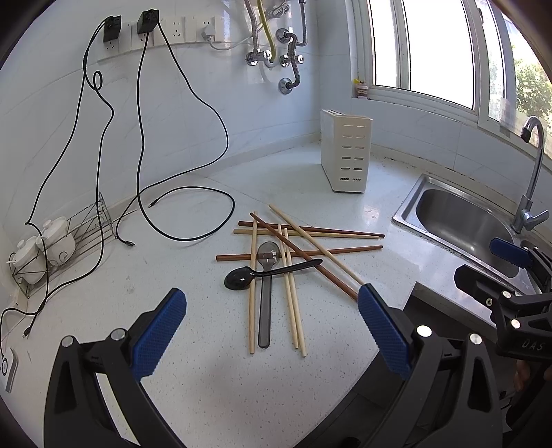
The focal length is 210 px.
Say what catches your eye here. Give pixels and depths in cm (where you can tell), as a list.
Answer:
- grey metal spoon [266,292]: 24.7 cm
- black spoon [241,277]: 25.7 cm
- tap [532,179]
- cream slotted utensil holder [347,155]: 39.5 cm

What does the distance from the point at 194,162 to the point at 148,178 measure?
0.137m

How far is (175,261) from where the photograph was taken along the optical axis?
0.995ft

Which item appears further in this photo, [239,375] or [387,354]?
[239,375]

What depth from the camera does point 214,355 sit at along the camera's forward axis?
7.32 inches

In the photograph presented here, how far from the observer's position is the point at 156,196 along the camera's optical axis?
489 mm

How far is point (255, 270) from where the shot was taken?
0.930ft

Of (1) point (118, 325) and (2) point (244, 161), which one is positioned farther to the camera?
(2) point (244, 161)

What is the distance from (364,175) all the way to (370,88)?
0.550 meters

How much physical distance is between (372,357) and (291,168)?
0.521 m

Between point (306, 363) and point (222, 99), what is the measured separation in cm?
62.4

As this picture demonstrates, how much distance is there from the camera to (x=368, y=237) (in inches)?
12.55

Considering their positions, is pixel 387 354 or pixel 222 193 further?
pixel 222 193

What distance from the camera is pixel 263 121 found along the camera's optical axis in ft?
2.091

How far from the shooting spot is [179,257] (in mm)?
311

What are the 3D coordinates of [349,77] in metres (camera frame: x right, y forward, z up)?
(0.298, 0.626, 0.601)

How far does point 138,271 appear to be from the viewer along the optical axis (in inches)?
11.35

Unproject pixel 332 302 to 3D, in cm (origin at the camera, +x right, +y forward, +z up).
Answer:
(7.0, 23.4, -8.3)
